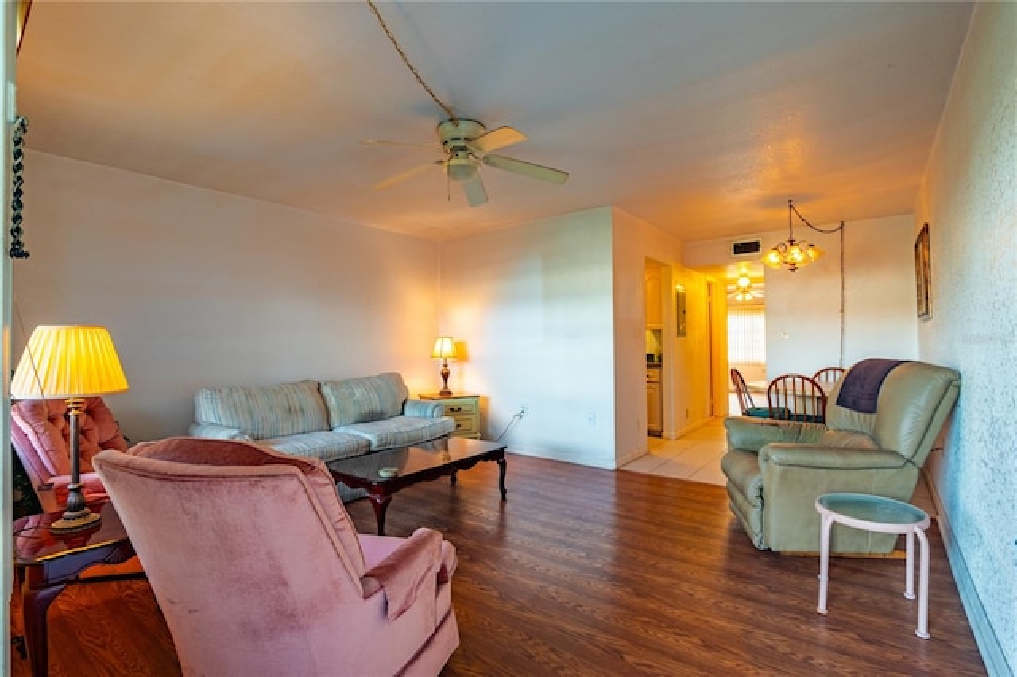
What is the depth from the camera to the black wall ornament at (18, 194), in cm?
94.7
